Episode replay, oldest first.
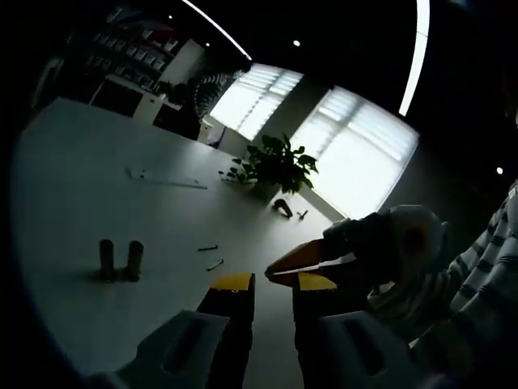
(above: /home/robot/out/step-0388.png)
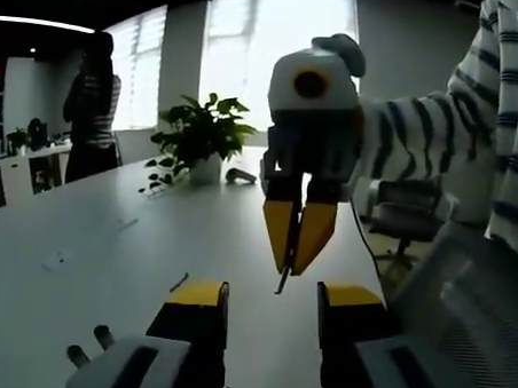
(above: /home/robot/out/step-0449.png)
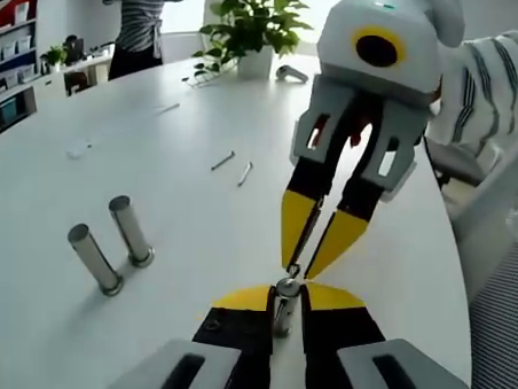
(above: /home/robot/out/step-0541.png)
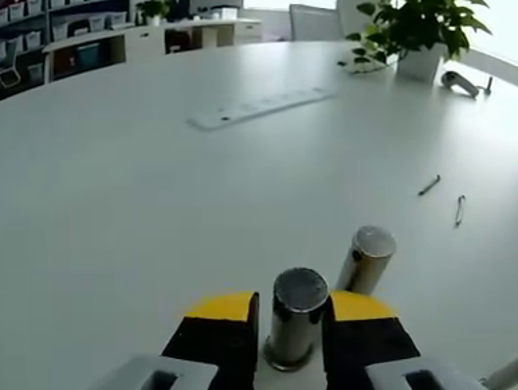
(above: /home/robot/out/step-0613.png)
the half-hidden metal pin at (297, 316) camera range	10 centimetres
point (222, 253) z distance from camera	19 centimetres
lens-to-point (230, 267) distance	18 centimetres
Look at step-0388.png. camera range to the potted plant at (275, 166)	88 centimetres
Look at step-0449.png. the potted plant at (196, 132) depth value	88 centimetres
